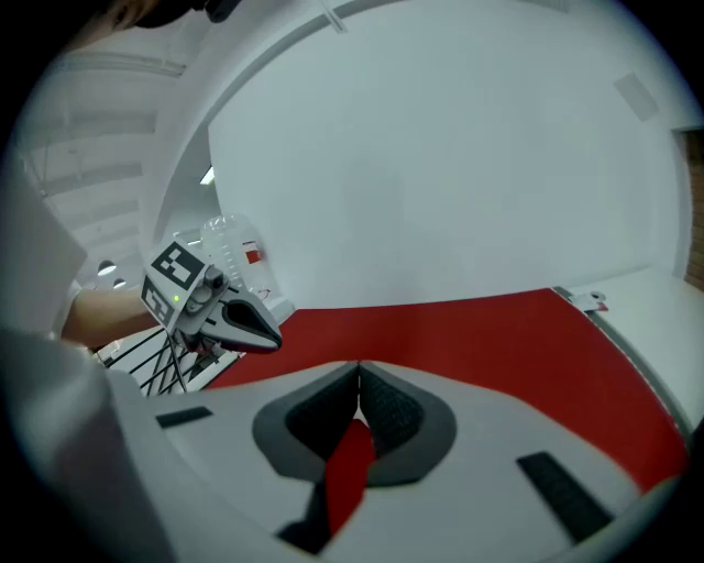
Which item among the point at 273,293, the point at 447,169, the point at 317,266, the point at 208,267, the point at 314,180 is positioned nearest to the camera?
the point at 208,267

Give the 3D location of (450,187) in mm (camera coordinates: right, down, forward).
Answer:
(298, -288, 438)

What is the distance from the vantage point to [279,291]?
0.847 meters

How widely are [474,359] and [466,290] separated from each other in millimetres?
290

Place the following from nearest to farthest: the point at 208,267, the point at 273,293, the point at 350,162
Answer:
the point at 208,267 → the point at 350,162 → the point at 273,293

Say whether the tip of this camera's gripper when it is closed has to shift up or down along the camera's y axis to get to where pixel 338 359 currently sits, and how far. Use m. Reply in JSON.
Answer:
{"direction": "down", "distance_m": 0.170}

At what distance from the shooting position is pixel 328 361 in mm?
440

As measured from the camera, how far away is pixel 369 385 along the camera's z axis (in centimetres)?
9.0

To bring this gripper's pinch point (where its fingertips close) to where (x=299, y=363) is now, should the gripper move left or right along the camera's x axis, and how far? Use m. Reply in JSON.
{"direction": "left", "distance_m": 0.158}

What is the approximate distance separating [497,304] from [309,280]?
2.450ft

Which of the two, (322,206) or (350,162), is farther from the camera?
(322,206)

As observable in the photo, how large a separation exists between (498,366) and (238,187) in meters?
1.237

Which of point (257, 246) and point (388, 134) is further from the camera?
point (257, 246)

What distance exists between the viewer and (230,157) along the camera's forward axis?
2.203ft

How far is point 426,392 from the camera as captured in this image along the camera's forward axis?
0.060 m

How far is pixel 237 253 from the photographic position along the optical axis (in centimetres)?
65.1

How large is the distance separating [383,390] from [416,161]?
0.596 m

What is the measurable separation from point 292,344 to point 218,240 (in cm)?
55.2

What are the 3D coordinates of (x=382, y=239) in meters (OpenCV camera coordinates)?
(0.098, -0.144, 0.574)

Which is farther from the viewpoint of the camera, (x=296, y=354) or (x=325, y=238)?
(x=325, y=238)

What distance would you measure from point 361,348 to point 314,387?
428 mm

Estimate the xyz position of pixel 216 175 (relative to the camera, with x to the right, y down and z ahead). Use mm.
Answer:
(-859, -648, 752)

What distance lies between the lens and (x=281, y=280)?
817 millimetres

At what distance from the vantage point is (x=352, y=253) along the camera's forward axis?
631 mm

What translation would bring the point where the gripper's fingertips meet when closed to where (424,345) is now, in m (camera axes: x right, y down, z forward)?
(0.190, 0.121, 0.296)

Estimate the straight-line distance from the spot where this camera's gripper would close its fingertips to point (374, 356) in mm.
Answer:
349

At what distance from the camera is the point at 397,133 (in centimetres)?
42.7
